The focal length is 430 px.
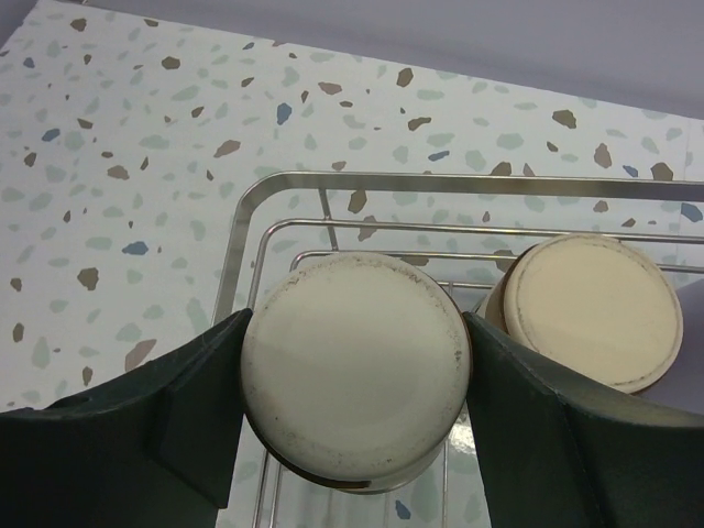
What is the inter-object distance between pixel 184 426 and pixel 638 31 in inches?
13.91

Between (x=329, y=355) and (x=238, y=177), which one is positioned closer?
(x=329, y=355)

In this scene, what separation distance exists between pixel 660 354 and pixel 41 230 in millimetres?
399

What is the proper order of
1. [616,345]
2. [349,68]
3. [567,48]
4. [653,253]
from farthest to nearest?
[349,68] → [567,48] → [653,253] → [616,345]

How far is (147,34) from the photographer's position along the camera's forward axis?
395 mm

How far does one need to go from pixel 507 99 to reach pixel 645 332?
23.6cm

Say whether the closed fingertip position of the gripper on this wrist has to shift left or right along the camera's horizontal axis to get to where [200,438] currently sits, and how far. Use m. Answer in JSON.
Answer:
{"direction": "left", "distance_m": 0.035}

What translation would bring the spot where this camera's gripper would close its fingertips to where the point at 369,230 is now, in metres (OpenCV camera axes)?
(0.007, -0.046, 0.155)

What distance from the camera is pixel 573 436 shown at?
7.0cm

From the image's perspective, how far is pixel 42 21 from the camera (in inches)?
16.26

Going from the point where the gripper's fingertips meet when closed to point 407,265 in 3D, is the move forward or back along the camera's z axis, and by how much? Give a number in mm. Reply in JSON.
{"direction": "back", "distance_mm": 23}

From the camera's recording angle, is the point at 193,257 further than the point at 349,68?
No

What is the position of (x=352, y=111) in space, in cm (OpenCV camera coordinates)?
(-0.7, -12.6, 34.3)

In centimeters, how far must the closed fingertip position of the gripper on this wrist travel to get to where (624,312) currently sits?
10.1

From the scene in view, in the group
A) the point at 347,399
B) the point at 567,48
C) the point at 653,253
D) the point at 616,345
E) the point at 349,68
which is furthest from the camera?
the point at 349,68

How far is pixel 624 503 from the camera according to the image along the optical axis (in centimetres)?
6.1

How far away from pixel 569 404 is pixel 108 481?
0.073m

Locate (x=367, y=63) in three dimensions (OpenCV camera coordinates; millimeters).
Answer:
(6, -173, 359)

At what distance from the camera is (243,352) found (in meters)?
0.120

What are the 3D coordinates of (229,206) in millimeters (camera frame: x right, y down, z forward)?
(-98, -48, 321)

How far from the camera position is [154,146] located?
347mm

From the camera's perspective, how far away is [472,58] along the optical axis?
34.8 cm

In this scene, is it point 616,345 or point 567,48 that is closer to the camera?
point 616,345

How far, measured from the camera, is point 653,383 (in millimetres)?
156

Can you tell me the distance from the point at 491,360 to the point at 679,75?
0.315m

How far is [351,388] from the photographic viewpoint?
0.111 meters

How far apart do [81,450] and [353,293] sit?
0.076 metres
